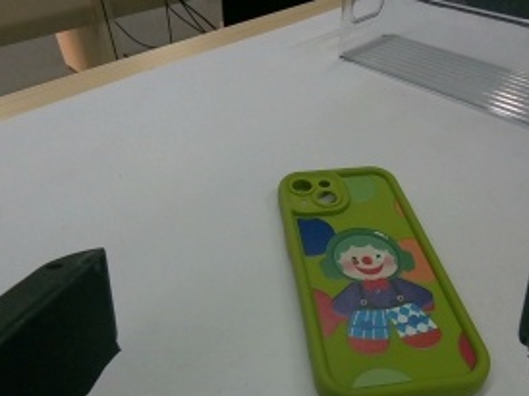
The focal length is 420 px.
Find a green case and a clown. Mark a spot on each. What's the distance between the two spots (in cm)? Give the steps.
Green case: pixel (398, 354), depth ≈ 18.1 cm
Clown: pixel (381, 302), depth ≈ 20.0 cm
Difference in the image plane ≈ 2.0 cm
Depth difference = 20.0 - 18.1 = 1.9 cm
Straight-line distance = √(difference in the image plane² + depth difference²) = √(2.0² + 1.9²) = 2.8 cm
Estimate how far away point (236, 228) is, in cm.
24.8
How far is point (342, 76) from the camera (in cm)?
40.5
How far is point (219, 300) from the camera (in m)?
0.21
